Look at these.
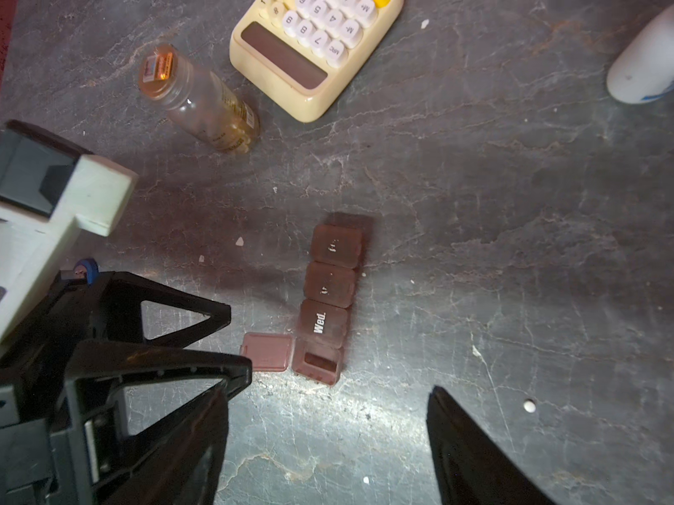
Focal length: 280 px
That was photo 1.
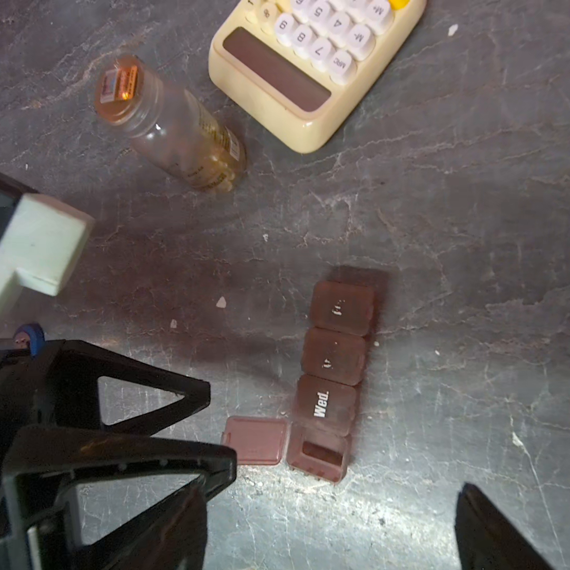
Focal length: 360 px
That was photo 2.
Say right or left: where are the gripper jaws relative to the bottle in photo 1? Right.
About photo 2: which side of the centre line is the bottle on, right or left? Left.
